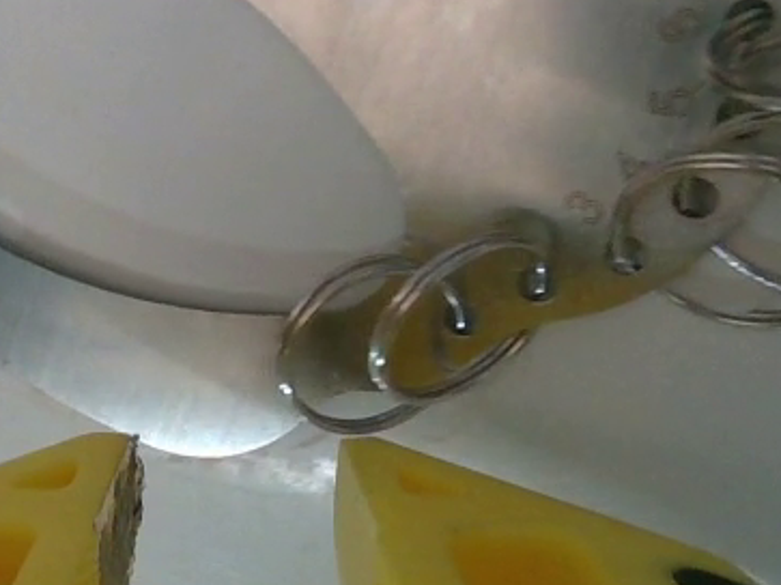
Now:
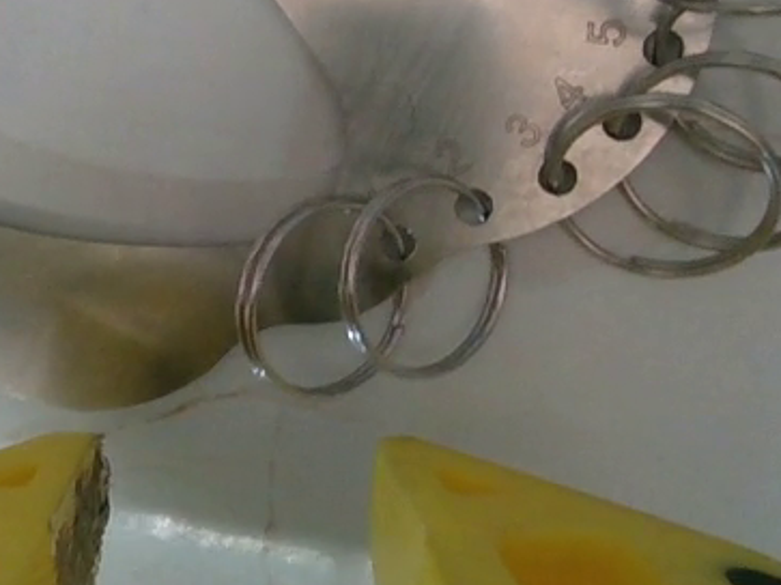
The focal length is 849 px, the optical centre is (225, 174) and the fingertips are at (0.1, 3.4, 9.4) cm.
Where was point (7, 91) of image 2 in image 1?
[110, 171]
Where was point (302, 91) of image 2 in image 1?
[359, 168]
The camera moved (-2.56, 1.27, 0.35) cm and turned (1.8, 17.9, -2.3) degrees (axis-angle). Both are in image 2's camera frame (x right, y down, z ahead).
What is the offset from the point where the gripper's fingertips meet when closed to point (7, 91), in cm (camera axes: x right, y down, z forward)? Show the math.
In image 1: (110, 171)
Lens distortion: small
With the camera's turn undone = (110, 171) rotated by (-1.8, -17.9, 2.3) degrees = (-182, 188)
Disparity in x = -182 - 7 = -189 px
Pixels from centre = -182 - 225 = -407 px
Depth = (focal length * move right - pixels from centre * move ahead) / disparity = (849 * (-2.56) - (-407) * 0.35) / (-189) = (-2173.44 - (-142.45)) / (-189) = -2030.99 / (-189) = 10.7 cm
Right of the camera = (x - centre x) * depth / focal length = (7 - 225) * 10.7 / 849 = -2.7 cm
Down from the camera = (y - centre y) * depth / focal length = (91 - 174) * 10.7 / 849 = -1.0 cm
From the fingertips = (right, down, depth) - fingertips = (-2.7, -1.0, 10.7) - (0.1, 3.4, 9.4) = (-2.8, -4.4, 1.3) cm
Would the fingertips close on that exact spot? no
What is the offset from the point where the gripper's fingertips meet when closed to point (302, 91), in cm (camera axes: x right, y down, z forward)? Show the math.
In image 1: (359, 168)
Lens distortion: small
With the camera's turn undone = (359, 168) rotated by (-1.8, -17.9, 2.3) degrees = (91, 195)
Disparity in x = 91 - 302 = -211 px
Pixels from centre = 91 - 225 = -134 px
Depth = (focal length * move right - pixels from centre * move ahead) / disparity = (849 * (-2.56) - (-134) * 0.35) / (-211) = (-2173.44 - (-46.9)) / (-211) = -2126.54 / (-211) = 10.1 cm
Right of the camera = (x - centre x) * depth / focal length = (302 - 225) * 10.1 / 849 = 0.9 cm
Down from the camera = (y - centre y) * depth / focal length = (91 - 174) * 10.1 / 849 = -1.0 cm
From the fingertips = (right, down, depth) - fingertips = (0.9, -1.0, 10.1) - (0.1, 3.4, 9.4) = (0.8, -4.4, 0.7) cm
Would the fingertips close on that exact spot? no
